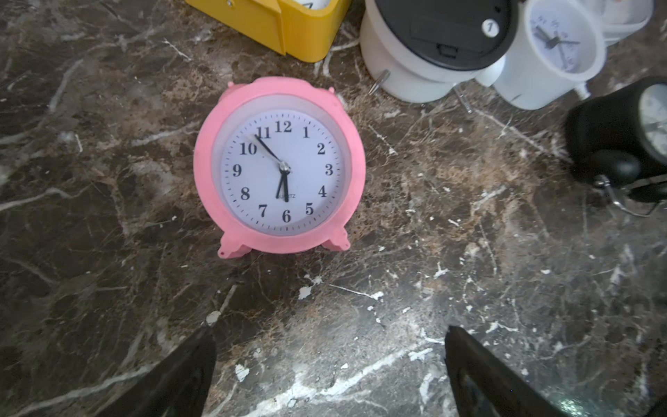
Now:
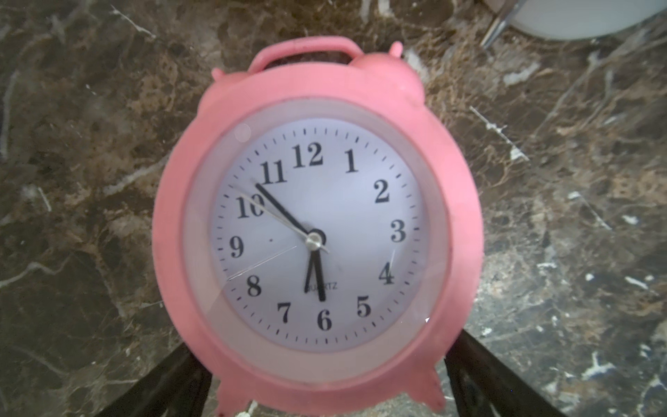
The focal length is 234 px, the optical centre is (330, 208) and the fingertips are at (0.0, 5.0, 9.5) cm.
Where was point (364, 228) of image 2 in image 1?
[311, 166]
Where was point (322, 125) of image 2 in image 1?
[292, 113]
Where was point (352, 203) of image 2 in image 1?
[305, 153]
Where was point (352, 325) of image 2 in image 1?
[303, 219]
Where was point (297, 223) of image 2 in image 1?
[277, 158]
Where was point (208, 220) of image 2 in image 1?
[221, 153]
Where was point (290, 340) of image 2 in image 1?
[265, 227]
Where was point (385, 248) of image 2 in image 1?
[322, 178]
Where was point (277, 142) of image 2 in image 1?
[267, 118]
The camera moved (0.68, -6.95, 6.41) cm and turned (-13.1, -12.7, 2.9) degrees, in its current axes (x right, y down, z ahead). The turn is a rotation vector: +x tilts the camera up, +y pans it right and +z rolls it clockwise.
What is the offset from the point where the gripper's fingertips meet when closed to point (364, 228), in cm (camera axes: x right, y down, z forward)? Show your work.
Same point in image 1: (311, 166)
Lens distortion: small
With the camera's turn undone = (311, 166) rotated by (13.1, 12.7, -2.9) degrees = (360, 106)
Disparity in y = 106 - 228 = -122 px
Pixels from centre = 106 - 208 = -102 px
Depth = (focal length * move down - pixels from centre * move ahead) / disparity = (234 * (-6.95) - (-102) * 6.41) / (-122) = (-1626.3 - (-653.82)) / (-122) = -972.48 / (-122) = 8.0 cm
Right of the camera = (x - centre x) * depth / focal length = (364 - 330) * 8.0 / 234 = 1.2 cm
Down from the camera = (y - centre y) * depth / focal length = (228 - 208) * 8.0 / 234 = 0.7 cm
From the fingertips = (right, down, depth) - fingertips = (1.2, 0.7, 8.0) - (0.0, 5.0, 9.5) = (1.2, -4.3, -1.5) cm
Between the fingers? no
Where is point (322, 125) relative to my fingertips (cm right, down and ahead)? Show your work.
Same point in image 1: (292, 113)
Lens distortion: small, but non-square pixels can throw off triangulation
Estimated depth: about 8.2 cm
Right of the camera: about -0.3 cm
Down from the camera: about -2.7 cm
From the fingertips = (right, down, depth) - fingertips = (-0.3, -2.7, 8.2) - (0.0, 5.0, 9.5) = (-0.3, -7.7, -1.3) cm
Between the fingers? no
